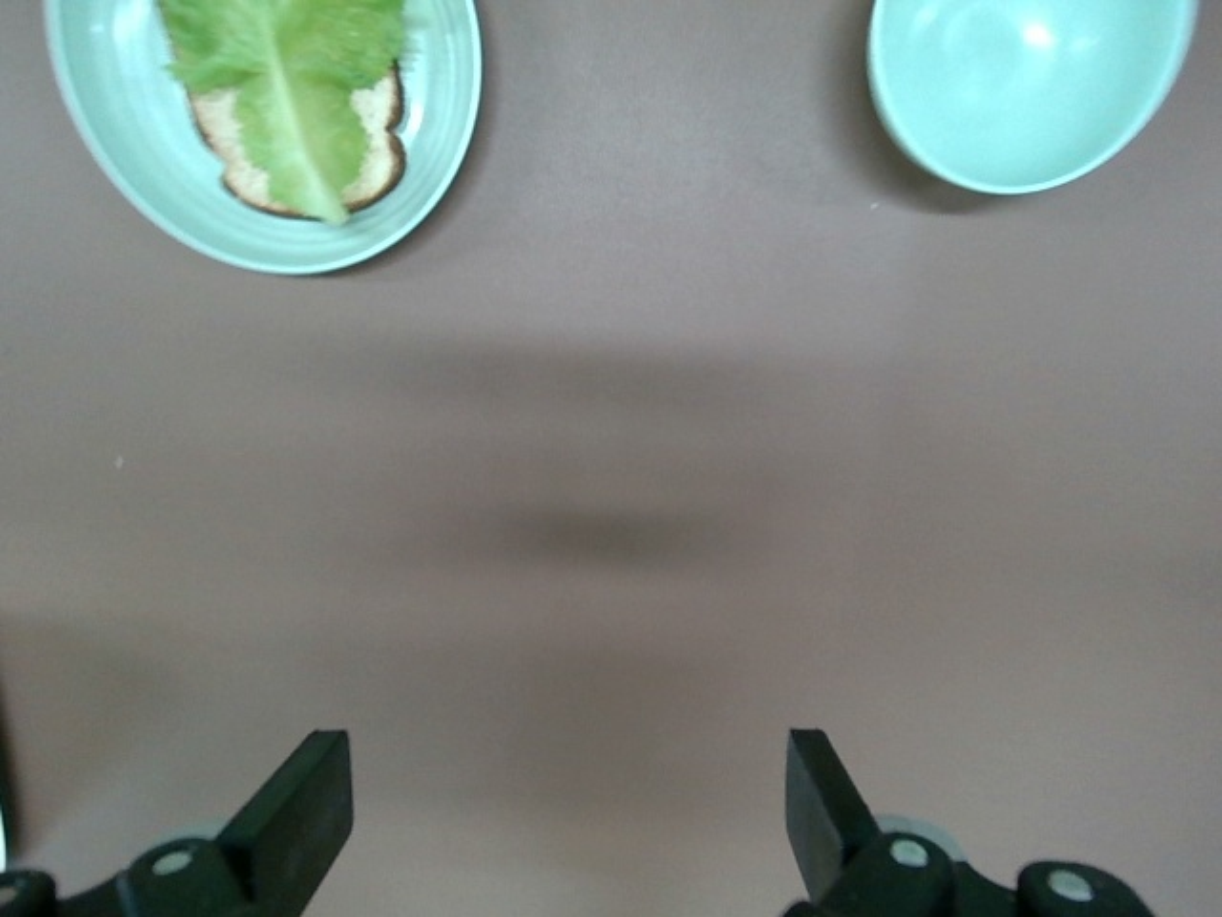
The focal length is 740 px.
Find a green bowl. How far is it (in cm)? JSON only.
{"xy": [1030, 88], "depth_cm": 35.4}
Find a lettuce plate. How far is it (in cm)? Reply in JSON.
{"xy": [262, 130], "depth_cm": 34.3}
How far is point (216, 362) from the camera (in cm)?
41.0
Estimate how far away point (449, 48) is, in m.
0.36
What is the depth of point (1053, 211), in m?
0.38
